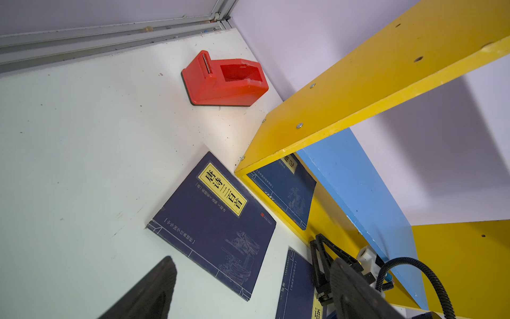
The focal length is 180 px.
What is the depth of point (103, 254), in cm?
19.3
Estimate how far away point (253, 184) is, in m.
0.350
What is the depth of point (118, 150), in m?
0.231
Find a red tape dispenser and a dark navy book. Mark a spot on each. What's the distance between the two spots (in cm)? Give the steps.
Red tape dispenser: pixel (220, 82), depth ≈ 30.6 cm
Dark navy book: pixel (211, 221), depth ≈ 28.0 cm
Difference across the image ≈ 21.4 cm
Depth difference = 30.6 − 28.0 = 2.6 cm
Distance = √(difference across the image² + depth difference²) = √(21.4² + 2.6²) = 21.6 cm
